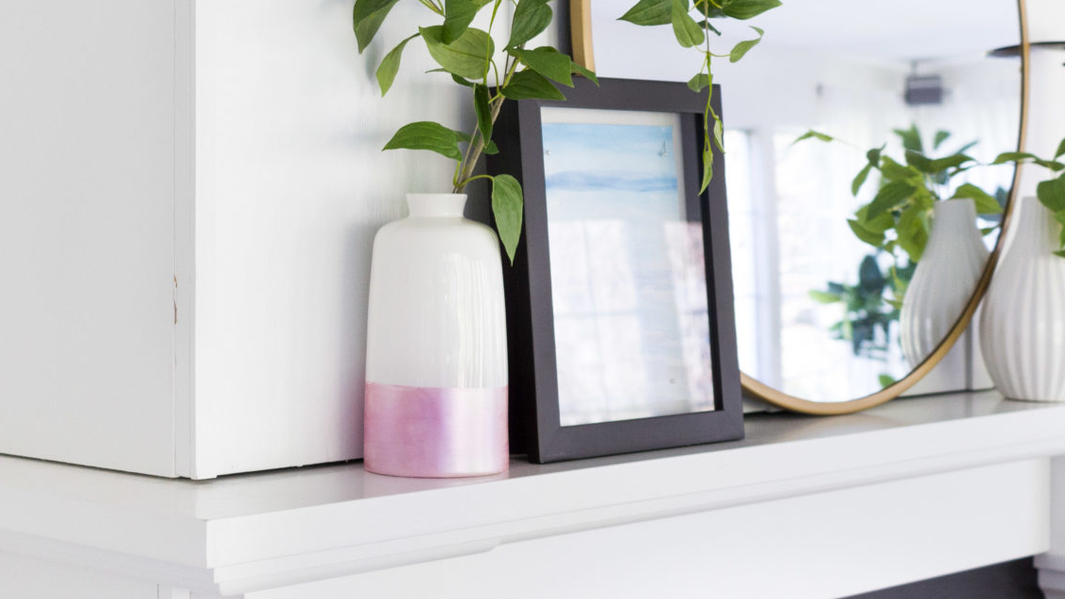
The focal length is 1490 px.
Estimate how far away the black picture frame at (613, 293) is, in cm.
109.2
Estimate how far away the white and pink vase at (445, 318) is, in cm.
101.4
